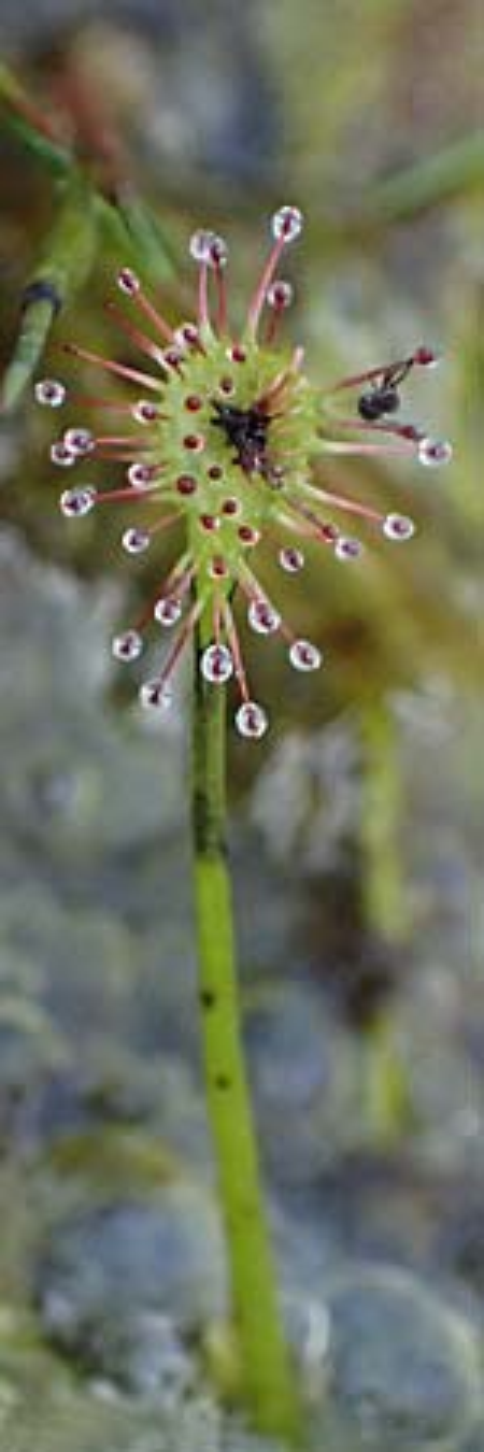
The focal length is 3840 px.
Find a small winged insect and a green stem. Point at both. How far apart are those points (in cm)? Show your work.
Small winged insect: at (246, 437), depth ≈ 8.3 cm
Green stem: at (233, 1092), depth ≈ 9.4 cm
Difference across the image ≈ 1.5 cm
Depth difference = 9.4 - 8.3 = 1.1 cm
Total distance = √(difference across the image² + depth difference²) = √(1.5² + 1.1²) = 1.9 cm
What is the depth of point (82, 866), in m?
0.117
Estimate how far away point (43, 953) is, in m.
0.114
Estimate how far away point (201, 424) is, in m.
0.083
